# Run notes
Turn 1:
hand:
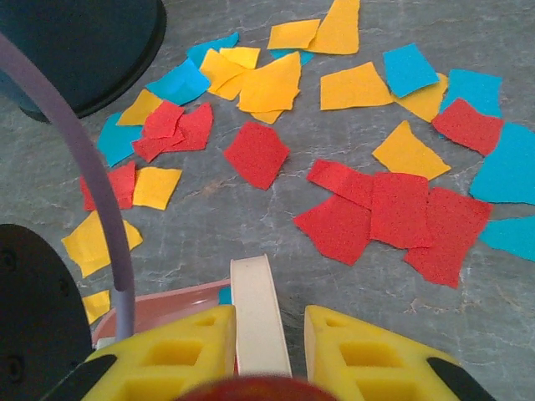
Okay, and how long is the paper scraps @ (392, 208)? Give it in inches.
about 2.3 inches
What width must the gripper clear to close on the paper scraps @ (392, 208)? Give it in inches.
about 1.6 inches
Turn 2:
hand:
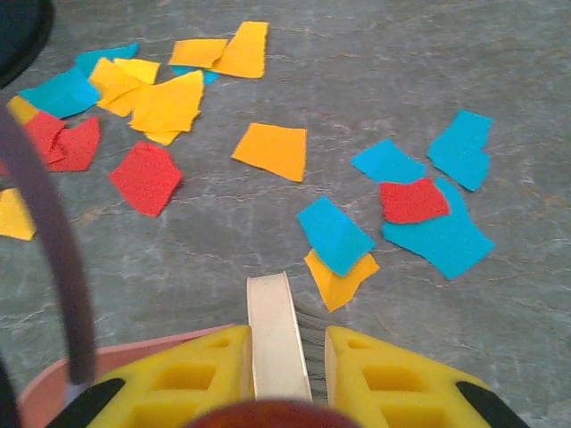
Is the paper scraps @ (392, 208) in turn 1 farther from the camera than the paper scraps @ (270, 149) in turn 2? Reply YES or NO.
NO
